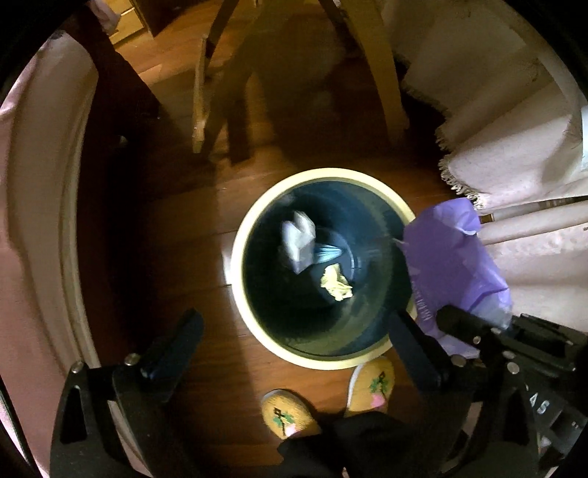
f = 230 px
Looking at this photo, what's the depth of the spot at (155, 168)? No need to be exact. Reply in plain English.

The spot at (155, 168) is at a depth of 478mm.

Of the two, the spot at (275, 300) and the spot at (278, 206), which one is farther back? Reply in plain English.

Given the spot at (275, 300) and the spot at (278, 206), the farther one from the lens is the spot at (275, 300).

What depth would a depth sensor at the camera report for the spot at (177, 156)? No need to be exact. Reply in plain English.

The z-distance from the camera to the spot at (177, 156) is 483mm.

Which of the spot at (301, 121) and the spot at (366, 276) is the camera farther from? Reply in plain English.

Between the spot at (301, 121) and the spot at (366, 276), the greater distance from the camera belongs to the spot at (301, 121).

